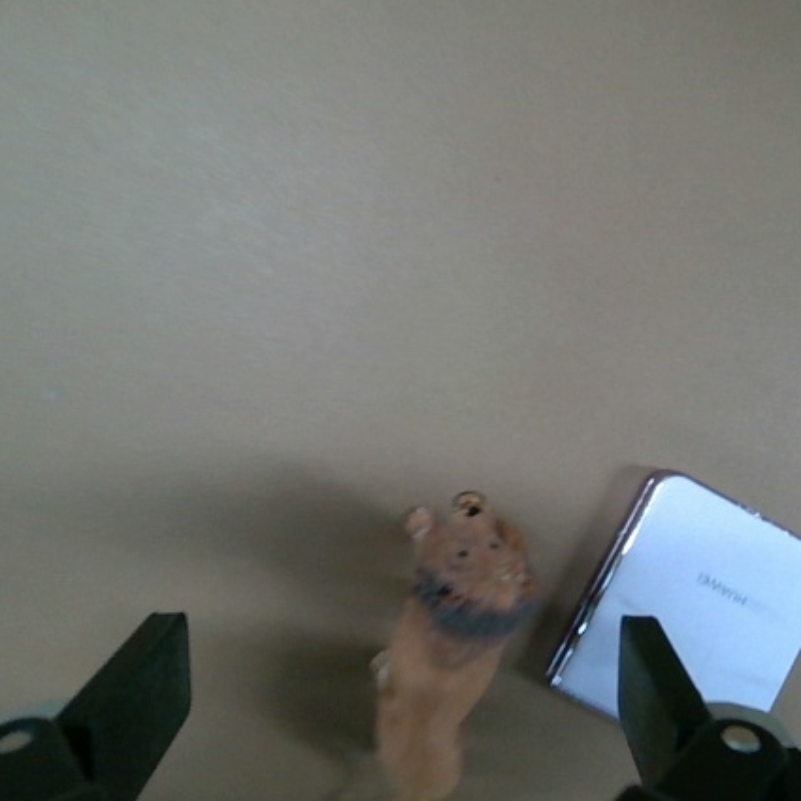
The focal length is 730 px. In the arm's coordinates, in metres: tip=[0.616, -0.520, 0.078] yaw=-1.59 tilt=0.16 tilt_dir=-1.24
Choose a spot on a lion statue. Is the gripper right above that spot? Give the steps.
Lion statue: at (451, 647)
Spot straight below the gripper: (385, 529)
Error right in the image ≈ 0.014 m
Error up in the image ≈ -0.017 m
Image right, in the arm's axes = (cos(yaw), sin(yaw)) = (cos(-1.59), sin(-1.59)) = (-0.019, -1.000)
Image up, in the arm's axes = (-sin(yaw), cos(yaw)) = (1.000, -0.019)
Move = error right × image right + error up × image up = 0.014 × (-0.019, -1.000) + (-0.017) × (1.000, -0.019) = (-0.017, -0.014) m
Target = tip + move = (0.616, -0.520) + (-0.017, -0.014) = (0.599, -0.534) m
Distance to move = √((-0.017)² + (-0.014)²) = 0.022 m
Lined up (within 0.02 m)? 0.022 ≥ 0.02, so no
